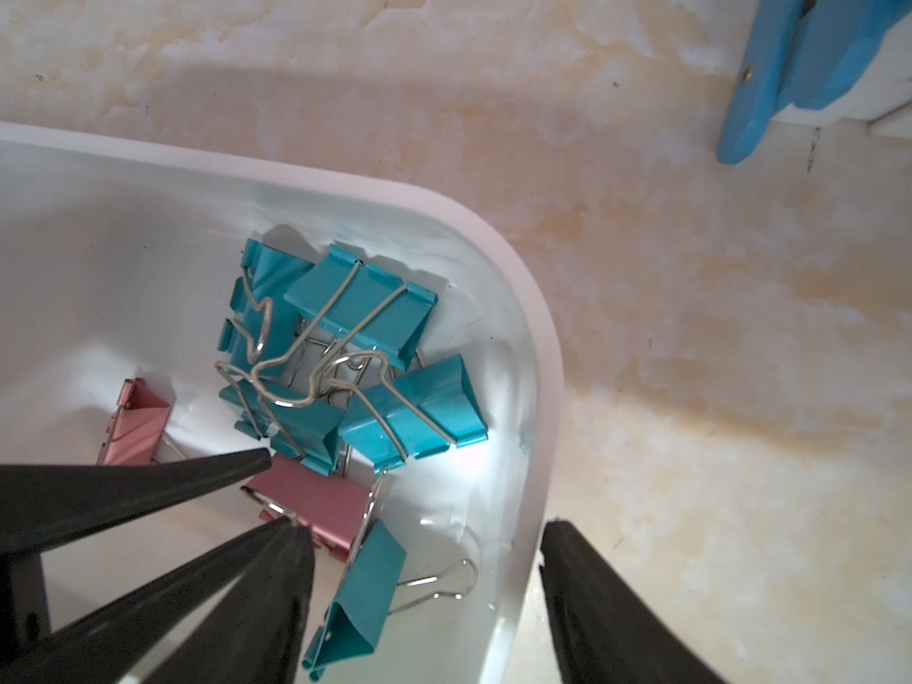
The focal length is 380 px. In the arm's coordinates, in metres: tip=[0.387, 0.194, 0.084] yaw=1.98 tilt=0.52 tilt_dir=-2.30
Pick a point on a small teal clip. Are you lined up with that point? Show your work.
Small teal clip: at (367, 288)
Going straight down, the gripper lands at: (460, 462)
Error right in the image ~ -0.039 m
Error up in the image ~ 0.070 m
Image right, in the arm's axes = (cos(yaw), sin(yaw)) = (cos(1.98), sin(1.98)) = (-0.398, 0.917)
Image up, in the arm's axes = (-sin(yaw), cos(yaw)) = (-0.917, -0.398)
Move = error right * image right + error up * image up = -0.039 * (-0.398, 0.917) + 0.070 * (-0.917, -0.398) = (-0.049, -0.064) m
New position = tip + move = (0.387, 0.194) + (-0.049, -0.064) = (0.338, 0.130) m
Length of the move = sqrt((-0.049)**2 + (-0.064)**2) = 0.081 m
Lined up (within 0.02 m)? 0.081 >= 0.02, so no
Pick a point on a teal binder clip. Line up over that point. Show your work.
Teal binder clip: at (256, 336)
Going straight down, the gripper lands at: (460, 462)
Error right in the image ~ -0.091 m
Error up in the image ~ 0.051 m
Image right, in the arm's axes = (cos(yaw), sin(yaw)) = (cos(1.98), sin(1.98)) = (-0.398, 0.917)
Image up, in the arm's axes = (-sin(yaw), cos(yaw)) = (-0.917, -0.398)
Move = error right * image right + error up * image up = -0.091 * (-0.398, 0.917) + 0.051 * (-0.917, -0.398) = (-0.011, -0.104) m
New position = tip + move = (0.387, 0.194) + (-0.011, -0.104) = (0.376, 0.090) m
Length of the move = sqrt((-0.011)**2 + (-0.104)**2) = 0.105 m
Lined up to begin with (within 0.02 m)? 0.105 >= 0.02, so no
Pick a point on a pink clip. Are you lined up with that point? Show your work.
Pink clip: at (135, 428)
Going straight down, the gripper lands at: (460, 462)
Error right in the image ~ -0.166 m
Error up in the image ~ 0.007 m
Image right, in the arm's axes = (cos(yaw), sin(yaw)) = (cos(1.98), sin(1.98)) = (-0.398, 0.917)
Image up, in the arm's axes = (-sin(yaw), cos(yaw)) = (-0.917, -0.398)
Move = error right * image right + error up * image up = -0.166 * (-0.398, 0.917) + 0.007 * (-0.917, -0.398) = (0.060, -0.155) m
New position = tip + move = (0.387, 0.194) + (0.060, -0.155) = (0.447, 0.039) m
Length of the move = sqrt(0.060**2 + (-0.155)**2) = 0.166 m
Lined up (within 0.02 m)? 0.166 >= 0.02, so no
